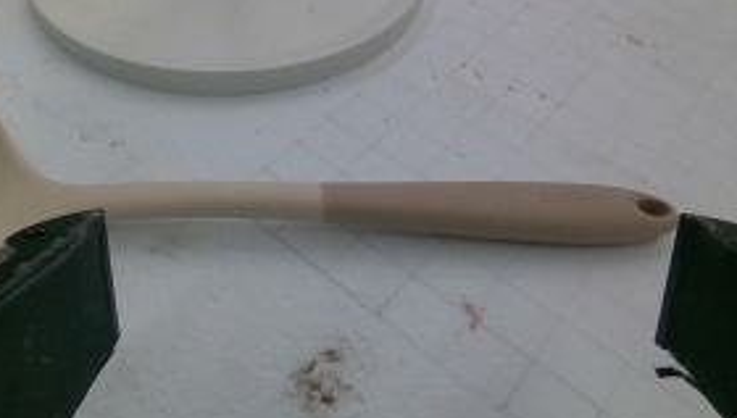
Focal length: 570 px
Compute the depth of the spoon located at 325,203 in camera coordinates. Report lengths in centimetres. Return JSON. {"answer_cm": 20.2}
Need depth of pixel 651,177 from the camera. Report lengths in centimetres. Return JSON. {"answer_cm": 24.4}
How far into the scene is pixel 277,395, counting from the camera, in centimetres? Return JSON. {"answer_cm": 17.5}
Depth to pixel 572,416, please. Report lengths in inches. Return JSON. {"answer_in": 7.1}
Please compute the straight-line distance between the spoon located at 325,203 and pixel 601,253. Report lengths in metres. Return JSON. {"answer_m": 0.105}
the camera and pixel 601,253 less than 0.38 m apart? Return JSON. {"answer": true}
